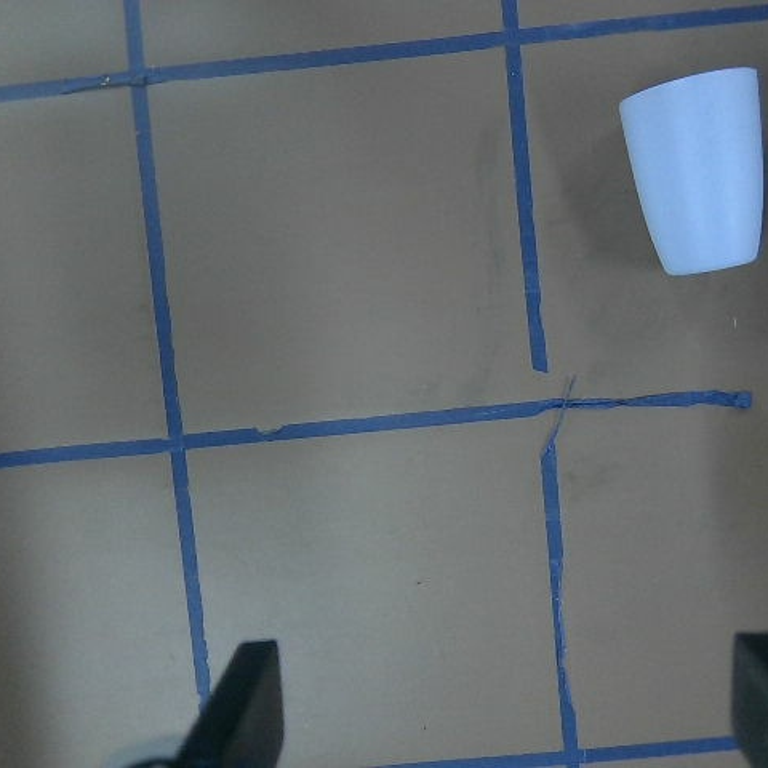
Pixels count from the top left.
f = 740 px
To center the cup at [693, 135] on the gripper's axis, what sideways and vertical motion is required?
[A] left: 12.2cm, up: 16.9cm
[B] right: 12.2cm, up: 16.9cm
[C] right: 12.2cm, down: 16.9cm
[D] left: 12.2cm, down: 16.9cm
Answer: [B] right: 12.2cm, up: 16.9cm
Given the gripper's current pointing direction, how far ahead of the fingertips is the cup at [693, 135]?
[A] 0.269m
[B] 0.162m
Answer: [A] 0.269m
